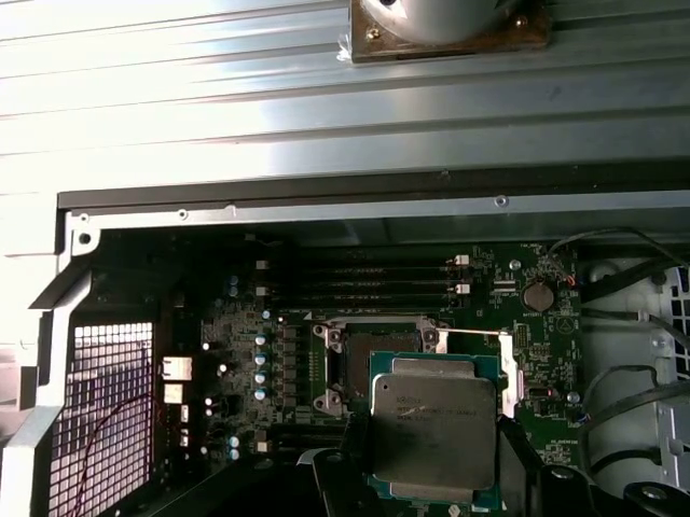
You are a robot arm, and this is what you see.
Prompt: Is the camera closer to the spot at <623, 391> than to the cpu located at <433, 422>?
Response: no

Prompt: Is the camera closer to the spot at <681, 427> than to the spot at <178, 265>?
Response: yes

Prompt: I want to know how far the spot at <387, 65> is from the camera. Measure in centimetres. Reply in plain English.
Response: 36.1 cm, roughly.

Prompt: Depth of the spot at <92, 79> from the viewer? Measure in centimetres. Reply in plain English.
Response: The camera is 41.0 cm from the spot at <92, 79>.

